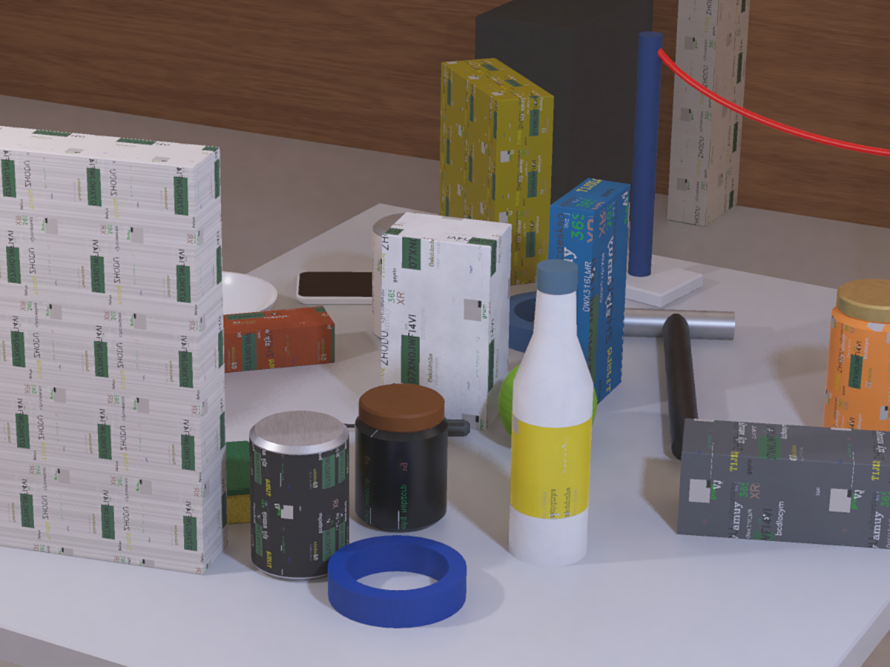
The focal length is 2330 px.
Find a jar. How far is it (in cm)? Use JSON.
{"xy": [401, 458], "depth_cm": 178.7}
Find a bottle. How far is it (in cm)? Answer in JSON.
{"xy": [551, 430], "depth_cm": 172.5}
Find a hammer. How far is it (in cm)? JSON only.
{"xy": [679, 353], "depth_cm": 210.7}
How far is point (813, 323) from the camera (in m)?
2.25
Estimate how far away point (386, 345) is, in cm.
200.2
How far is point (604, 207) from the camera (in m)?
1.99
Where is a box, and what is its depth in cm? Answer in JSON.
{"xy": [498, 156], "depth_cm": 228.4}
